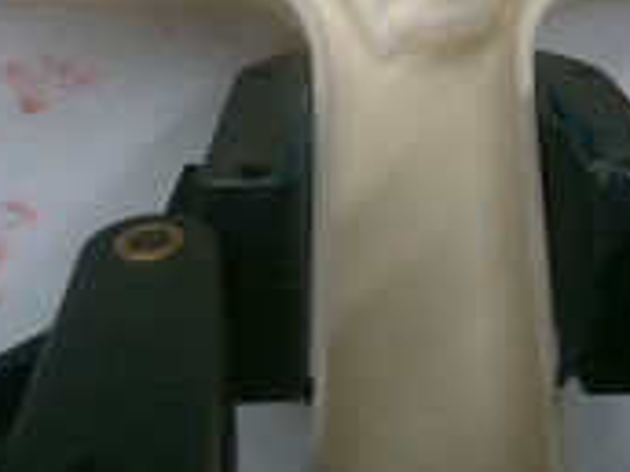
the camera and the cream scoop-shaped tray at pixel (430, 338) less than 7 in apart? (yes/no)

yes

Checking: how far is the point at (60, 407) from the cream scoop-shaped tray at pixel (430, 338)? No need to be exact.

2 in

Work out whether the point at (243, 155) or the point at (9, 305) is the more distant one.

the point at (9, 305)

Which of the point at (60, 407) or the point at (280, 448) is the shorter distance from the camera?

the point at (60, 407)

what depth is the point at (408, 440) at
No need to be exact.

4 in

Estimate, in the real 3D scene, the distance from the point at (305, 356) to the point at (280, 448). No need to be exact.

1 in

Work out how far the point at (305, 356) is from the camera's viewpoint. No need to be exact.

3 in

